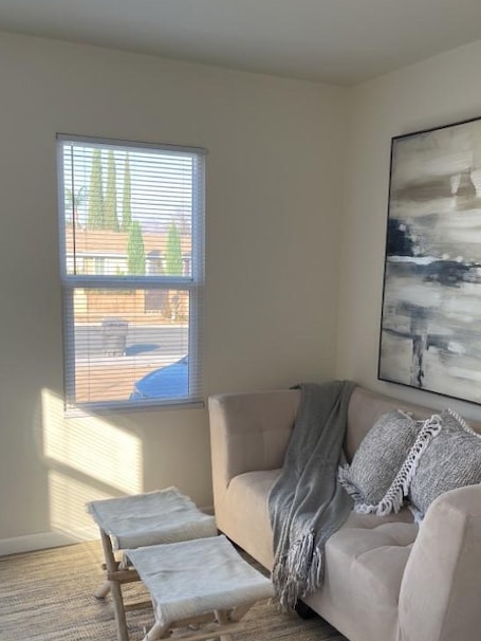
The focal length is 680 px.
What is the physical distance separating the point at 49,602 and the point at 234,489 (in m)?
0.98

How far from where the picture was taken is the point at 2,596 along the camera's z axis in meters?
2.91

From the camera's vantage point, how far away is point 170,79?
11.6ft

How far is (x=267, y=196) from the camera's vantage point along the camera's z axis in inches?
150

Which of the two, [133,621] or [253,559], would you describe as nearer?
[133,621]

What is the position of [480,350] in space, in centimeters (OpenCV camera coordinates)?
(107, 14, 303)

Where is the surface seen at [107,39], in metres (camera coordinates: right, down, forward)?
(-0.61, -1.29, 3.23)

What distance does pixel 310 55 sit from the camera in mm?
3377

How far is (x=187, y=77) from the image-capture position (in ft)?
11.7

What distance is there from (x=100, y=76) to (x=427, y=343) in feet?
6.71

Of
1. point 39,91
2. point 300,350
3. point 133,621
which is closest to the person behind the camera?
point 133,621

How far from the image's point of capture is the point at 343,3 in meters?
2.69

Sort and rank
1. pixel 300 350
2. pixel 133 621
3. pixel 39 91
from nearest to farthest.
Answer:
pixel 133 621, pixel 39 91, pixel 300 350

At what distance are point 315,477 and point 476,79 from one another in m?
1.94

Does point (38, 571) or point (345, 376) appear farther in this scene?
point (345, 376)

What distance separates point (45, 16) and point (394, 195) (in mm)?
1826

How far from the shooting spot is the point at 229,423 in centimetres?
335

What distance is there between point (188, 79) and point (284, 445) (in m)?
1.93

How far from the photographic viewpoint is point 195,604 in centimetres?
208

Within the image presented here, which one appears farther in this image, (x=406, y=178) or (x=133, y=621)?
(x=406, y=178)

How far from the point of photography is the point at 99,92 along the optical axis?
3.37 meters

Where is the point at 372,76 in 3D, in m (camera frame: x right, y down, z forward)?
(0.71, -1.30, 3.74)

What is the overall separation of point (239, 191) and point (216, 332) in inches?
30.3
